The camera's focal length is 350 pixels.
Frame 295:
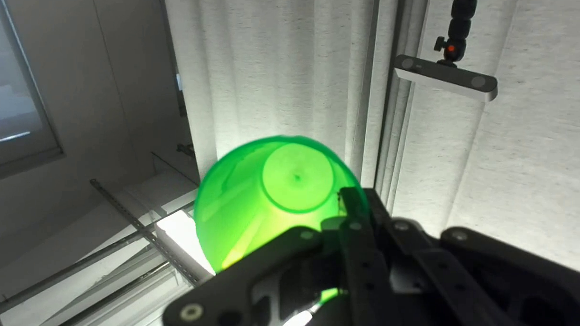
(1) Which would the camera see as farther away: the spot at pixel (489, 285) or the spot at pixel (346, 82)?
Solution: The spot at pixel (346, 82) lies farther out.
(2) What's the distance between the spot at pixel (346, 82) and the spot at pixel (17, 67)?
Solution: Roughly 226 cm.
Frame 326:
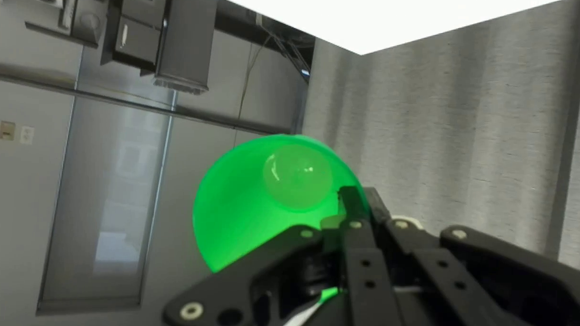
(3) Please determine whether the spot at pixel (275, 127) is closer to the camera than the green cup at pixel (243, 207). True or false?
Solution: false
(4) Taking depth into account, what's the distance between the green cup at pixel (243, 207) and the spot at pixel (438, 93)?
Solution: Best guess: 117 cm.
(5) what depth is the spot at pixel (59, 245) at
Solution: Its depth is about 228 cm.
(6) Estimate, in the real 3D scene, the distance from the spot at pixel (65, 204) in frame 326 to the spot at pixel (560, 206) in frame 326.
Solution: Roughly 256 cm.
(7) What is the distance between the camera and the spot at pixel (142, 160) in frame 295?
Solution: 299 cm, roughly.
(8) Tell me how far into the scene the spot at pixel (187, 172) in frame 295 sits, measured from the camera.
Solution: I'd say 282 cm.
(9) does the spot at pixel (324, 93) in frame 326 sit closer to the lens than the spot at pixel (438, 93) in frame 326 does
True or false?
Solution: false
